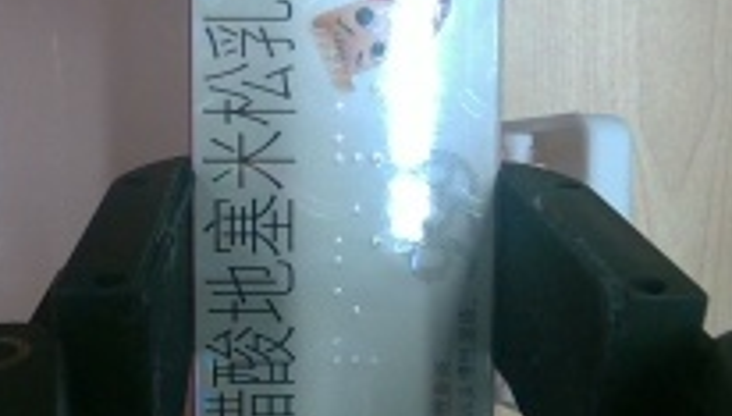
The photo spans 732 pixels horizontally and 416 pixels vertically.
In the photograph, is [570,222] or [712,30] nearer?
[570,222]

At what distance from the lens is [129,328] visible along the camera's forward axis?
0.068m

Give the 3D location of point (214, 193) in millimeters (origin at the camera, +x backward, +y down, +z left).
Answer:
(-85, -2, 17)

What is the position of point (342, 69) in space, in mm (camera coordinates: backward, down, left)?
(-85, -15, 3)

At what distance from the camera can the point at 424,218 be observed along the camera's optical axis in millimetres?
89

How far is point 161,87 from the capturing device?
240 mm

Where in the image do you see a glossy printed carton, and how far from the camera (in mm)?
(346,215), 87 mm

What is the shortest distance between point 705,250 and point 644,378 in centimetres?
19.1

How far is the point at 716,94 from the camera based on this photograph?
24.7cm

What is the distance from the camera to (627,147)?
112mm

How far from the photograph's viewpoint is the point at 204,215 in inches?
3.35

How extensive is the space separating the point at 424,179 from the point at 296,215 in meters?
0.015

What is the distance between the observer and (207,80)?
0.271 feet

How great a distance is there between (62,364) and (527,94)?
0.200 metres

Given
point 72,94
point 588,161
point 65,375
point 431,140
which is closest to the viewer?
point 65,375

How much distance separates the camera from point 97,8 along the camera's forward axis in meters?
0.239

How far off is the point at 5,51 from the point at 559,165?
199mm

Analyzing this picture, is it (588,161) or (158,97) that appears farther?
(158,97)
